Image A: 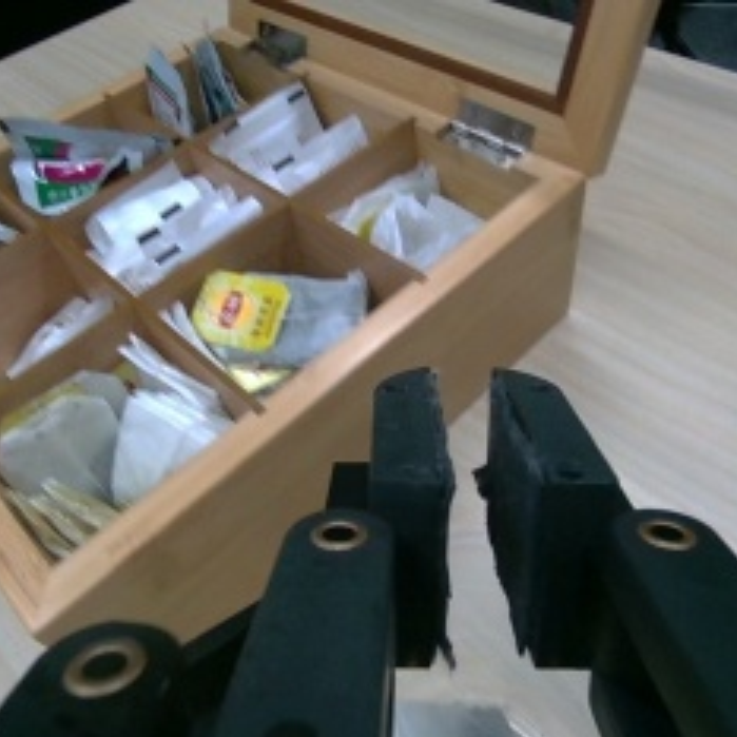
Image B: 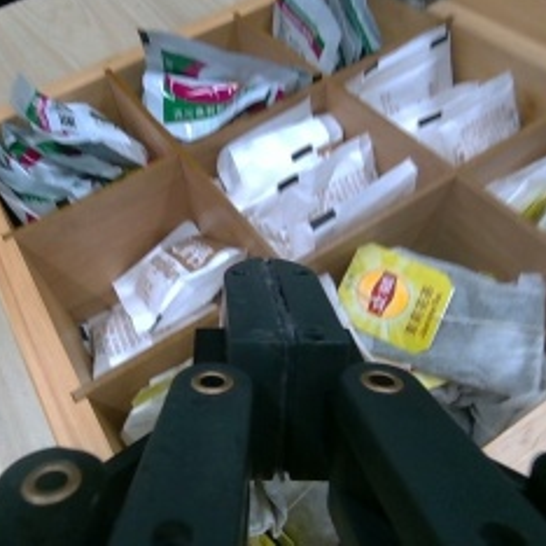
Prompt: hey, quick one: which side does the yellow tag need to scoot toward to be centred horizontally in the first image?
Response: Right

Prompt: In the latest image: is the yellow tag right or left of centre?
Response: Right

